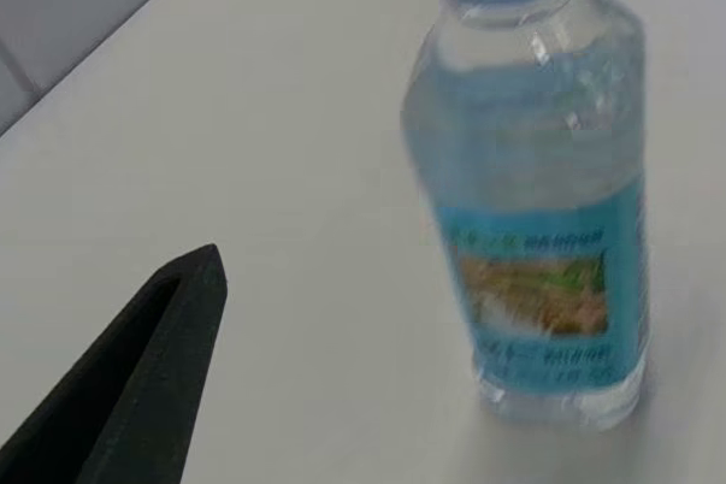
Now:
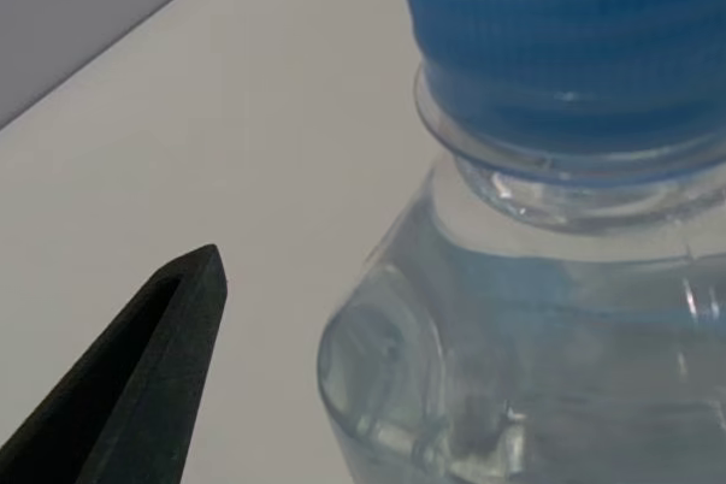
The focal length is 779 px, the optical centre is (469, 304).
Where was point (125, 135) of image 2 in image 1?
[231, 13]
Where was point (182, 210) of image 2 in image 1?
[280, 66]
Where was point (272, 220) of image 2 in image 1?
[348, 72]
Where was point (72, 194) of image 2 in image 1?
[196, 58]
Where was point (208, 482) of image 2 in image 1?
[315, 236]
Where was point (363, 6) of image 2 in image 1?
out of view
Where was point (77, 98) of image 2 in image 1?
out of view
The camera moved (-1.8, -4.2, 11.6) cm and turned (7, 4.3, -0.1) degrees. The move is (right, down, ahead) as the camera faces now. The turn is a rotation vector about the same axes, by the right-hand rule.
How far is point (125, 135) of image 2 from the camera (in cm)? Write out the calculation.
In image 1: (231, 13)
Lens distortion: small
With the camera's turn undone = (231, 13) rotated by (-7, -4.3, 0.1) degrees = (176, 111)
Disparity in x = 176 - 125 = 51 px
Pixels from centre = 176 - 469 = -293 px
Depth = (focal length * move right - pixels from centre * move ahead) / disparity = (779 * (-1.8) - (-293) * 11.6) / 51 = (-1402.2 - (-3398.8)) / 51 = 1996.6 / 51 = 39.1 cm
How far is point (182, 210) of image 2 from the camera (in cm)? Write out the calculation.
In image 1: (280, 66)
Lens distortion: small
With the camera's turn undone = (280, 66) rotated by (-7, -4.3, 0.1) degrees = (224, 163)
Disparity in y = 163 - 210 = -47 px
Pixels from centre = 163 - 304 = -141 px
Depth = (focal length * move down - pixels from centre * move ahead) / disparity = (779 * (-4.2) - (-141) * 11.6) / (-47) = (-3271.8 - (-1635.6)) / (-47) = -1636.2 / (-47) = 34.8 cm
